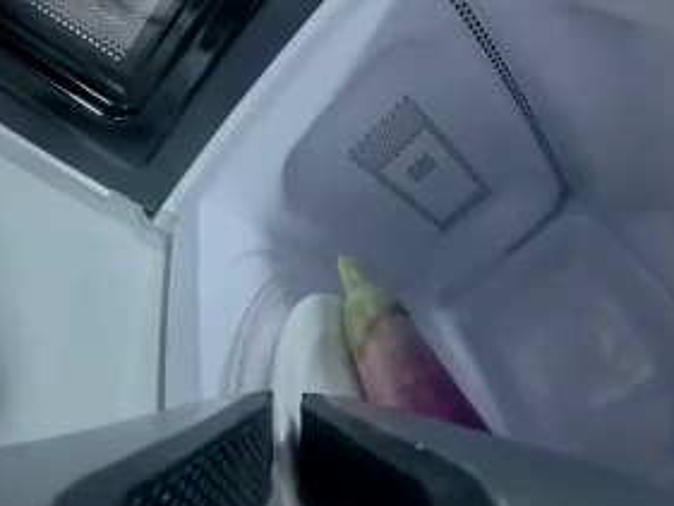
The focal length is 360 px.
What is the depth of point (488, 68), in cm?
18.1
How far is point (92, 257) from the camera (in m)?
0.190
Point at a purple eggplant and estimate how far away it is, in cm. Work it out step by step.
Location: (401, 358)
Endpoints: (358, 381), (423, 335)
Size in pixels = √((423 − 358)² + (381 − 335)²) = 80 px
Real size ≈ 3.3 cm
Distance from the camera = focal length × real size / size in pixels = 360 × 3.3 / 80 = 14.8 cm
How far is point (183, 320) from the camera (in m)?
0.160
